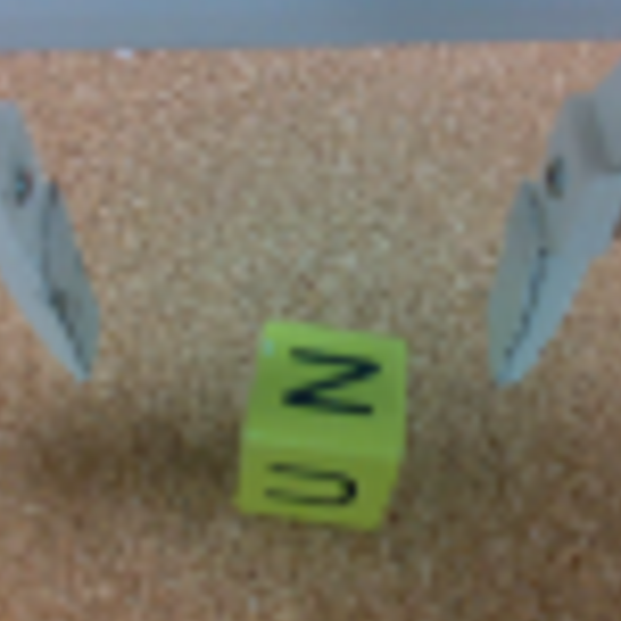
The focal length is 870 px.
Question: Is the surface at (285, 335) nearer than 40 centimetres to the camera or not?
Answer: yep

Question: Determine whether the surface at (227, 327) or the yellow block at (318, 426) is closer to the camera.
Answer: the yellow block at (318, 426)

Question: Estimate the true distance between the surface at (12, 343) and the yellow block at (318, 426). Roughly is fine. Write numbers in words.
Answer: nine centimetres

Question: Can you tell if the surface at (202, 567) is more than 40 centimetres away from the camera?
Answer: nope

